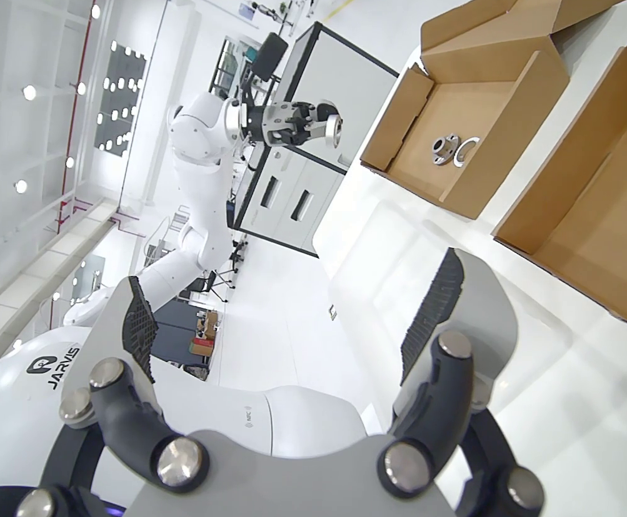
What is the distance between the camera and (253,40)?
518.5 cm

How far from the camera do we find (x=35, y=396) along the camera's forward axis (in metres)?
0.325

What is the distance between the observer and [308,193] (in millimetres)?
1208

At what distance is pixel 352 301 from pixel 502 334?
1.557 feet

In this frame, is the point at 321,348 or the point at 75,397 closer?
the point at 75,397

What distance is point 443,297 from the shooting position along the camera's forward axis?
0.089 m

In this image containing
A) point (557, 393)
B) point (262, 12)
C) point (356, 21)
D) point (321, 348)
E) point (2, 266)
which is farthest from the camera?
point (262, 12)

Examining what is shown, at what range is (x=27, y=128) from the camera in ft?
13.077

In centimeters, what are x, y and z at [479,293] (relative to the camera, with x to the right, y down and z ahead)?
(4.5, 1.0, 8.3)

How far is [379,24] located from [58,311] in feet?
22.080

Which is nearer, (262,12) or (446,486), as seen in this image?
(446,486)

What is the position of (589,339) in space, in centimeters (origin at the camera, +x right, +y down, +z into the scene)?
(25.9, 7.6, 27.7)

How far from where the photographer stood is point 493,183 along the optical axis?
41.8cm

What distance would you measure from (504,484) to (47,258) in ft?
21.895

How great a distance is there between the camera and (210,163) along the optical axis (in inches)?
20.48

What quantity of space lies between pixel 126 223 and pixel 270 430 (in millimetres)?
6658

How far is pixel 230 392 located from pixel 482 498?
517mm

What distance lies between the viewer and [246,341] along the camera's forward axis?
3.990m

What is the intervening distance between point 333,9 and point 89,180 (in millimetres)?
5467

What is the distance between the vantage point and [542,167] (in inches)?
11.79

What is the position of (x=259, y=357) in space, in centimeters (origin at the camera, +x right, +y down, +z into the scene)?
(-67.3, 116.6, 344.0)

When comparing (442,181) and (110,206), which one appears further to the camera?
(110,206)

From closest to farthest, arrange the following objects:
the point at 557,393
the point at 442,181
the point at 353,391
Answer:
the point at 557,393 < the point at 442,181 < the point at 353,391
